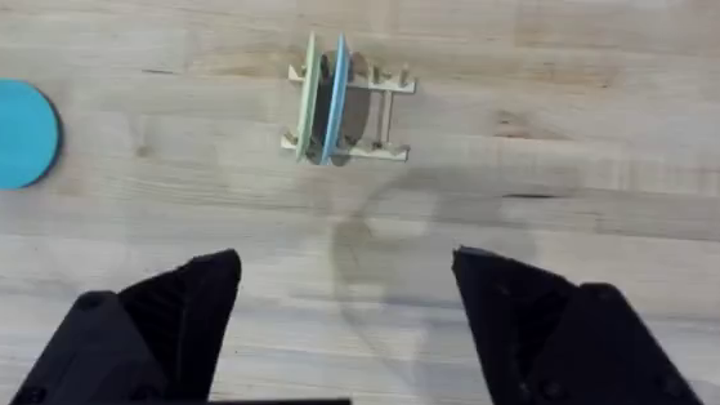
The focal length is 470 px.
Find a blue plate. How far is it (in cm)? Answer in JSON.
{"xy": [4, 127], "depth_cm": 49.8}
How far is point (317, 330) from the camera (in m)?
0.496
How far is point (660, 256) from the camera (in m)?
0.477
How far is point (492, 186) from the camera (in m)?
0.481
